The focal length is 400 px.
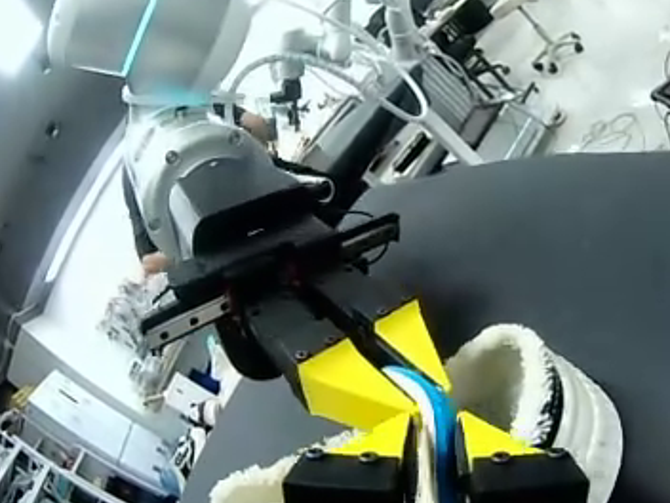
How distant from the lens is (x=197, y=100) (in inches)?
10.77

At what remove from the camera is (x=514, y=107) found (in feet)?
5.283

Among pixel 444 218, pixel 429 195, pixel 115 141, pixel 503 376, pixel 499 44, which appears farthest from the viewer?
pixel 115 141

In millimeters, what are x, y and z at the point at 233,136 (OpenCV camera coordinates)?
(-68, -73, 247)

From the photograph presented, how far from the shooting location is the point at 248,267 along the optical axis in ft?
0.542

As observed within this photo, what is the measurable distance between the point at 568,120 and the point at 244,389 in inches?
73.44

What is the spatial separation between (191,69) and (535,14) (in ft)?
13.401

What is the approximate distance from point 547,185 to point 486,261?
0.067 meters

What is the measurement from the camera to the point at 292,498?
72 millimetres

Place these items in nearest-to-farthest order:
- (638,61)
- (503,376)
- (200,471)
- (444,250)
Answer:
(503,376)
(444,250)
(200,471)
(638,61)

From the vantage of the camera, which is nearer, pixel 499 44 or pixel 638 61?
pixel 638 61

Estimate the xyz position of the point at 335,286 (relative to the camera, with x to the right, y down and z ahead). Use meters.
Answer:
(0.000, 0.014, 0.162)

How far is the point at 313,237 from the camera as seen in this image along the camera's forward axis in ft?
0.583

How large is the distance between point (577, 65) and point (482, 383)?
2507mm

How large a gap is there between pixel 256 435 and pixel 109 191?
15.373 feet

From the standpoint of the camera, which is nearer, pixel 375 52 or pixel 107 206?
pixel 375 52

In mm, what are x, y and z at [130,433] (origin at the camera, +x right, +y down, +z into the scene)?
(-2237, 1769, 3486)

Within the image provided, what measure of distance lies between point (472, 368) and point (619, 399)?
0.198 feet

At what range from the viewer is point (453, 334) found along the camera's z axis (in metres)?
0.233

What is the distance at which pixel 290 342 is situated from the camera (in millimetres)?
135

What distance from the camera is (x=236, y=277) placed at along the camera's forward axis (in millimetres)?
163

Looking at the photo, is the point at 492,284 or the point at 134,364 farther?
the point at 134,364

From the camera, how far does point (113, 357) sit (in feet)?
14.115
